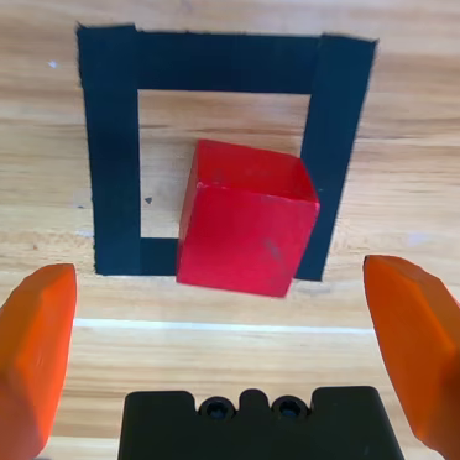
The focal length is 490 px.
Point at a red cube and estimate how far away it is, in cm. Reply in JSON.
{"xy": [250, 204], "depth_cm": 15.4}
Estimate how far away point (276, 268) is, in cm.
16.8
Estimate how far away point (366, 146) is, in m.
0.186
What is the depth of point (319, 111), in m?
0.179
